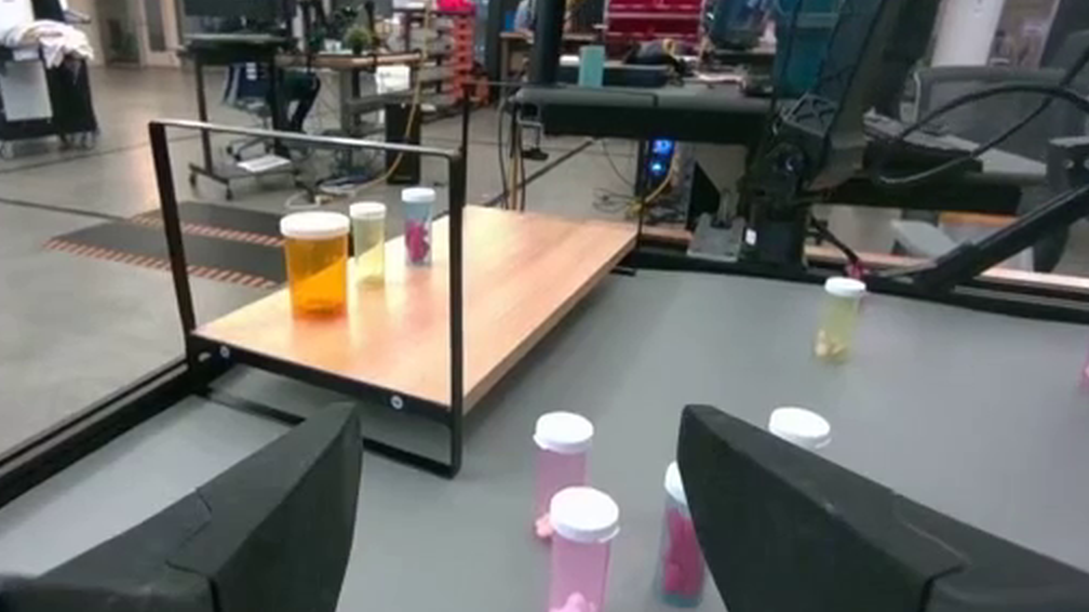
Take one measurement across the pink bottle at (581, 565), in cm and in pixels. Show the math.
True size ≈ 2.2 cm
Edges: (551, 564), (607, 566)
Size in the image = √((607 - 551)² + (566 - 564)²) = 56 px
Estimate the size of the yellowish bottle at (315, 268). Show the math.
True size ≈ 7.2 cm
Edges: (315, 213), (315, 314)
Size in the image = 314 - 213 = 101 px
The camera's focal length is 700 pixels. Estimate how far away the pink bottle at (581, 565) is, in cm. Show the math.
Depth = focal length × true size / size in the image = 700 × 2.2 / 56 = 27.5 cm
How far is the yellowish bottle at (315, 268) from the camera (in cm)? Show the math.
Depth = focal length × true size / size in the image = 700 × 7.2 / 101 = 49.9 cm
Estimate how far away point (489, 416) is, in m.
0.472
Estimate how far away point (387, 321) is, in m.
0.486
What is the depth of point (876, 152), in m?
0.896
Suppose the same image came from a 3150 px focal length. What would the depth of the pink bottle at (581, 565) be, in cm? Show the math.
Depth = focal length × true size / size in the image = 3150 × 2.2 / 56 = 123.8 cm
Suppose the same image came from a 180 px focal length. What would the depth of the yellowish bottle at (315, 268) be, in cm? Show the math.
Depth = focal length × true size / size in the image = 180 × 7.2 / 101 = 12.8 cm
